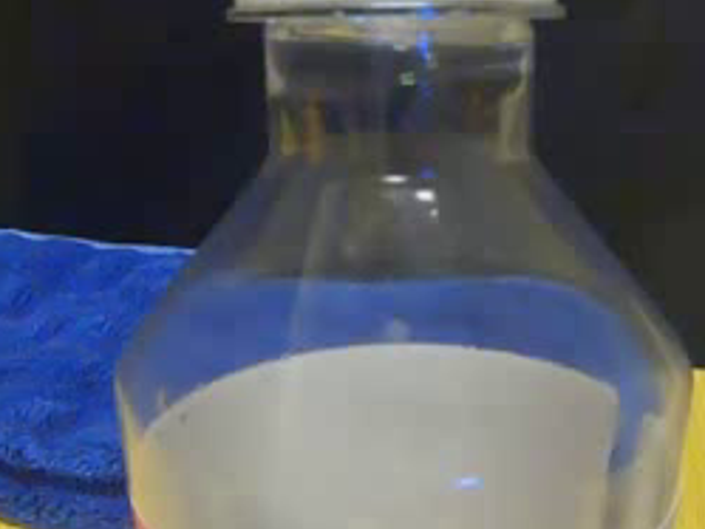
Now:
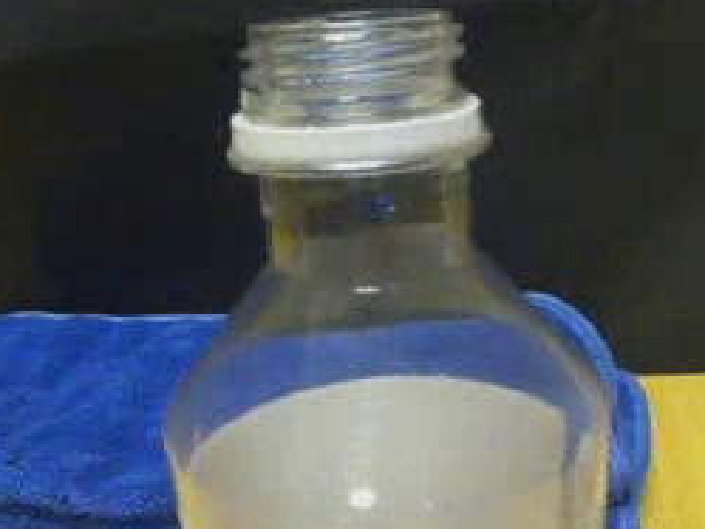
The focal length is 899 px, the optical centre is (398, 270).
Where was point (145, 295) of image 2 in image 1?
[133, 225]
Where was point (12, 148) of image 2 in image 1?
[6, 55]
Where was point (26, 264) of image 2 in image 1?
[7, 183]
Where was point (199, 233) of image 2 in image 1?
[200, 165]
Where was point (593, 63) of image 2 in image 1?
[658, 23]
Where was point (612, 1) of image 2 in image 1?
out of view
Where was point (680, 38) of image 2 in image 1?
out of view
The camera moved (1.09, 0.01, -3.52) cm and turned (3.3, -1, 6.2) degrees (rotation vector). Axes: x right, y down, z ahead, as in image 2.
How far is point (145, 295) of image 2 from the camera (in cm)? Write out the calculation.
In image 1: (133, 225)
Lens distortion: too large to triangulate
Estimated depth ~ 41.0 cm
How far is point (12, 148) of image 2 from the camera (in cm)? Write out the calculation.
In image 1: (6, 55)
Lens distortion: too large to triangulate
Estimated depth ~ 38.3 cm
